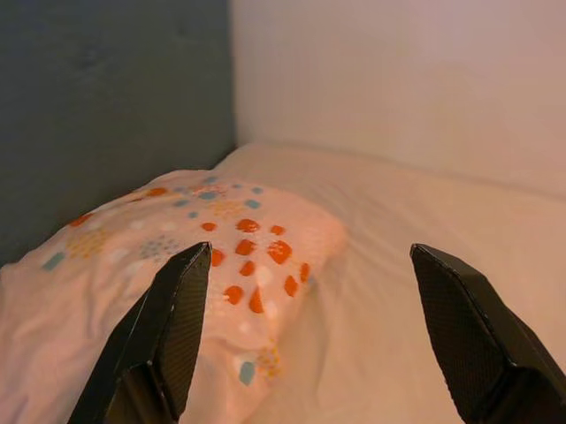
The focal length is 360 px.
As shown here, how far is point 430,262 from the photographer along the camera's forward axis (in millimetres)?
102

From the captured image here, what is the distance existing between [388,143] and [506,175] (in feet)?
0.93

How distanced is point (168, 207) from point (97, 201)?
5.09 inches

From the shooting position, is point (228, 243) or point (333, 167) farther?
point (333, 167)

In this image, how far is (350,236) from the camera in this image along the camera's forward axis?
70.5 centimetres

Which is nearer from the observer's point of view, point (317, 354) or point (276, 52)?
point (317, 354)

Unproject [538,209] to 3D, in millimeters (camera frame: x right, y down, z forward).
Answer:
(571, 2, 809)

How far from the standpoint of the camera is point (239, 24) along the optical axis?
2.798 feet

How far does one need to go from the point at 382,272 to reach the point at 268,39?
594 millimetres

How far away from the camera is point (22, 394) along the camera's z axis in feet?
1.06

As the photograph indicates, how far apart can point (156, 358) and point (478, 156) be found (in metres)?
0.94

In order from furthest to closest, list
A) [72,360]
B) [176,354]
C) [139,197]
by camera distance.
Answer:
[139,197], [72,360], [176,354]

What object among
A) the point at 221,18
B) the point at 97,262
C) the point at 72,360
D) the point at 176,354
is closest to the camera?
the point at 176,354

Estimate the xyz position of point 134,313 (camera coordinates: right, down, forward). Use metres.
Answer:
(-0.032, 0.023, 0.079)

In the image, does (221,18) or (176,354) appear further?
(221,18)

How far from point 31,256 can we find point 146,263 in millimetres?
147

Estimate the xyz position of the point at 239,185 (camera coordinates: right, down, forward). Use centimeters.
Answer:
(-7.4, -3.9, 61.7)

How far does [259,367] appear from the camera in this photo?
40.0 cm

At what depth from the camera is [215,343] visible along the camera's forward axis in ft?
1.24

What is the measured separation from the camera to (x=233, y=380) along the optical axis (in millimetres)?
371

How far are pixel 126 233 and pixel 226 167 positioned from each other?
1.471ft

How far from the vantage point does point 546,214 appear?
79.7 cm

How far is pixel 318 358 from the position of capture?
491 mm
